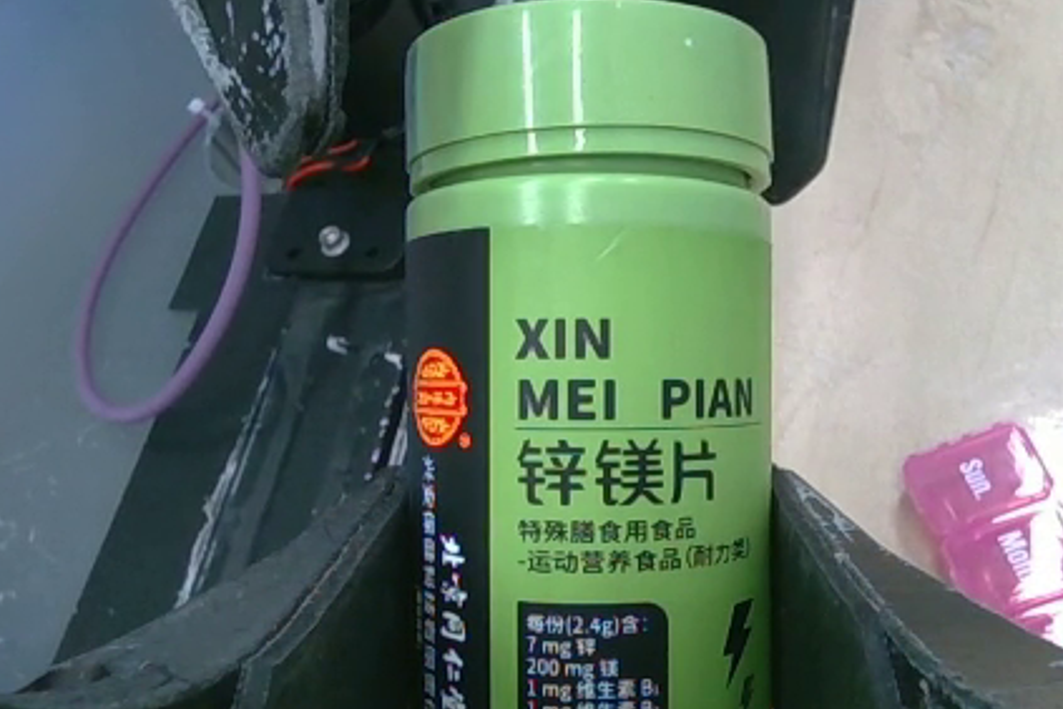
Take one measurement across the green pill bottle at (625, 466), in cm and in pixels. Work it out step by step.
Actual span: about 4.5 cm
Endpoints: (408, 466), (770, 466)
Apparent span = 770 - 408 = 362 px
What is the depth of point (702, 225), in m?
0.114
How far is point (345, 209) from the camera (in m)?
0.448
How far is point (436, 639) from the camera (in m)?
0.118
